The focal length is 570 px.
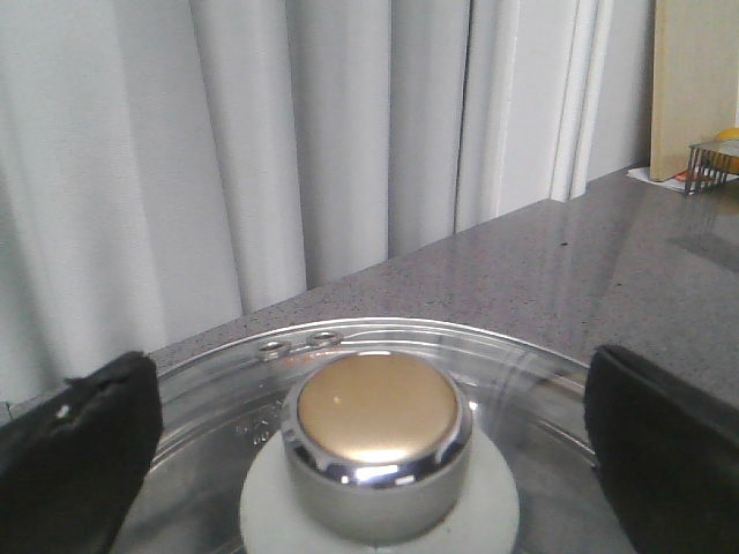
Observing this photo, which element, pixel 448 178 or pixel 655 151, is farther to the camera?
pixel 655 151

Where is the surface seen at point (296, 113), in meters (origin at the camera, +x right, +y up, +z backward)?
(-0.073, 0.137, -0.558)

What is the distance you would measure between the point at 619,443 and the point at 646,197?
818 mm

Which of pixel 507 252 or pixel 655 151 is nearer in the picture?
pixel 507 252

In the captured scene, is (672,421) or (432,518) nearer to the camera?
(672,421)

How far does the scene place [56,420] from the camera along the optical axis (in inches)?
2.96

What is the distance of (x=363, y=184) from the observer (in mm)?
605

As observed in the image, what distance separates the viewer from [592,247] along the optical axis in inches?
26.25

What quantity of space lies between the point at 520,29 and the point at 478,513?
0.635m

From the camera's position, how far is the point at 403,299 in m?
0.555

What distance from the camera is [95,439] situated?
80 mm

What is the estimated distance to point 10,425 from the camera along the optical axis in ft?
0.240

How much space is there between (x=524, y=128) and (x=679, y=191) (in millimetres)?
289

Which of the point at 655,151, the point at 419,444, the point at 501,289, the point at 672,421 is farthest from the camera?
the point at 655,151

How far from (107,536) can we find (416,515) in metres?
0.061

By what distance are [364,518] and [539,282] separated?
50.6 centimetres

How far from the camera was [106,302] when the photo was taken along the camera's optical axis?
449 millimetres

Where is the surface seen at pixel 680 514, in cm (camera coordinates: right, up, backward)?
(4.1, -3.5, -7.7)

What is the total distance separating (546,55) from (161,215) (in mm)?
516

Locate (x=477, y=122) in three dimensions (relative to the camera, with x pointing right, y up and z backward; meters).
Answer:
(0.128, 0.157, -0.684)

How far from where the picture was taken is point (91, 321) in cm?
45.0

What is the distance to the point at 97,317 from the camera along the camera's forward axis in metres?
0.450

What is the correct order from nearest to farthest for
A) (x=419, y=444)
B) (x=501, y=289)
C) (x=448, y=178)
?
(x=419, y=444) → (x=501, y=289) → (x=448, y=178)
